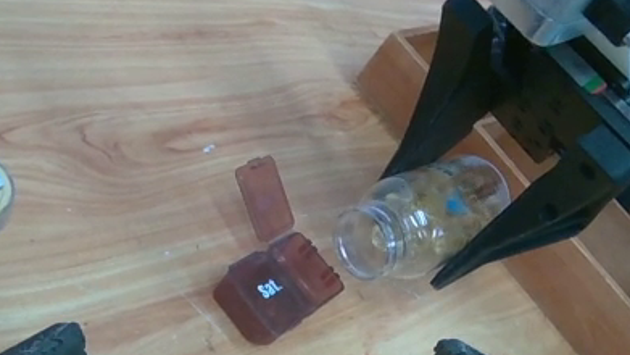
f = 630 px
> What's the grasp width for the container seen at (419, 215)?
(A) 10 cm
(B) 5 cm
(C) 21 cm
B
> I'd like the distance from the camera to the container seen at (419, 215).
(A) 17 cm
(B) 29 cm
B
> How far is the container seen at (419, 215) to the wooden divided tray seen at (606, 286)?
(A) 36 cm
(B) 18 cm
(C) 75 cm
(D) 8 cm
B
